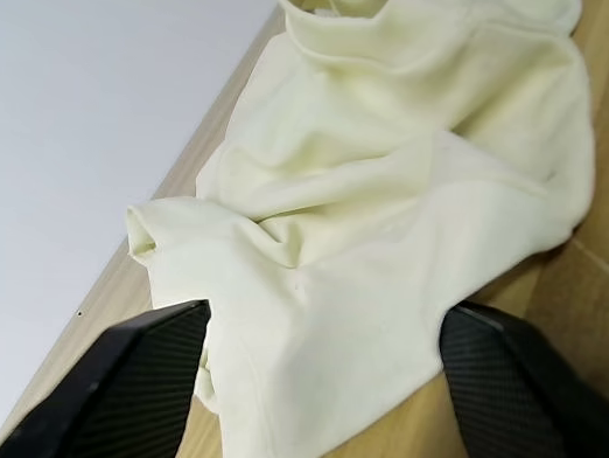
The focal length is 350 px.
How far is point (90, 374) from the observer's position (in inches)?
2.36

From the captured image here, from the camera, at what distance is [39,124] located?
0.526 metres

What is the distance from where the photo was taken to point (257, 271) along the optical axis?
0.153 m

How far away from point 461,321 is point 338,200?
7.8 centimetres

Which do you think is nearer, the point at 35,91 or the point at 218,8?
the point at 35,91

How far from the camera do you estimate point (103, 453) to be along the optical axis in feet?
0.188

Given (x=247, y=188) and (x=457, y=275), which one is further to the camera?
(x=247, y=188)

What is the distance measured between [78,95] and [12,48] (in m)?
0.090

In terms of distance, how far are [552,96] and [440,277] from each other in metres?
0.077

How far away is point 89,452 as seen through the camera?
0.055 m

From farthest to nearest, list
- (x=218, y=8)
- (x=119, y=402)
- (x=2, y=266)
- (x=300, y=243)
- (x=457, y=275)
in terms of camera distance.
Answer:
(x=218, y=8)
(x=2, y=266)
(x=300, y=243)
(x=457, y=275)
(x=119, y=402)

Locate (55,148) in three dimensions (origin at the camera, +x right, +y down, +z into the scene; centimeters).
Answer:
(-36.4, -11.5, 53.7)

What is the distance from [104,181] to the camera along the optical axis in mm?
572

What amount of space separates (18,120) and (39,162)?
2.32 inches

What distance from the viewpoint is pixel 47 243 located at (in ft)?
1.746

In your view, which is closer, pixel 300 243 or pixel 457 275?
pixel 457 275

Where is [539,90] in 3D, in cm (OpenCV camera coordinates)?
(7.9, -4.6, 12.3)

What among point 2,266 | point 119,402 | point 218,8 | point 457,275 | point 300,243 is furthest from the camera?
point 218,8

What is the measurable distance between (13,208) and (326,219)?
1.811ft

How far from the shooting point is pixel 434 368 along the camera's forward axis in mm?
89

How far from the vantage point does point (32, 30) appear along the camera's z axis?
0.517m

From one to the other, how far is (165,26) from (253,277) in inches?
24.13

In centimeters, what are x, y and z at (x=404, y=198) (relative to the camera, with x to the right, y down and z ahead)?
(3.7, -1.1, 13.2)
